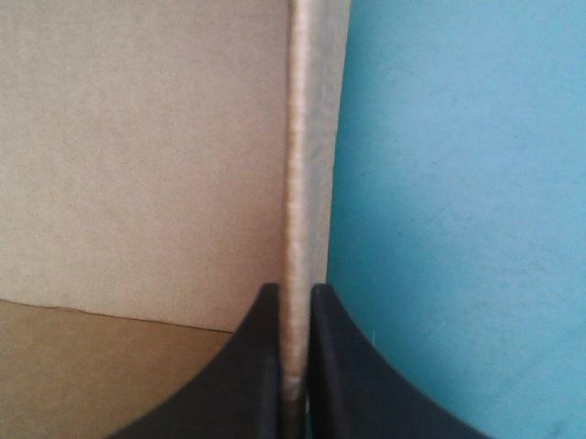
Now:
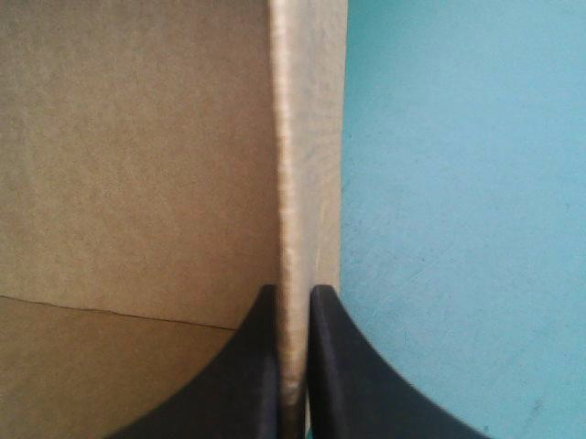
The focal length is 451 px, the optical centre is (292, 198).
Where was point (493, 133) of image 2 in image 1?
[509, 15]
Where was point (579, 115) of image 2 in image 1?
out of view
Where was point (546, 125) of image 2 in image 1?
out of view
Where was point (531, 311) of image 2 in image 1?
[553, 295]
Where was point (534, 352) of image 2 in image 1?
[553, 354]
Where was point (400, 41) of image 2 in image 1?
out of view
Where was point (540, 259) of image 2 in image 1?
[574, 216]
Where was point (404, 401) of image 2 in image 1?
on the gripper
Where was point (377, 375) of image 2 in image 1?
on the gripper
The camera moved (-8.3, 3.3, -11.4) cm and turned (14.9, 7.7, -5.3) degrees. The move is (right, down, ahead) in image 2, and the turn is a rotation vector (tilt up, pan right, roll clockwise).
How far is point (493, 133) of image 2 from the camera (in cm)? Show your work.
In image 1: (509, 15)
Lens distortion: small
Without the rotation = (509, 15) rotated by (-14.9, -7.7, 5.3) degrees = (437, 162)
Shift in x = 437 − 493 = -56 px
Pixels from centre = 437 − 292 = 145 px
Depth = (focal length × move right − pixels from centre × move ahead) ÷ shift = (451 × (-8.3) − 145 × (-11.4)) ÷ (-56) = (-3743.3 − (-1653)) ÷ (-56) = -2090.3 ÷ (-56) = 37.3 cm
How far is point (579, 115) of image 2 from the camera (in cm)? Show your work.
In image 1: out of view, so can't triangulate
Depth by eye ≈ 37.0 cm
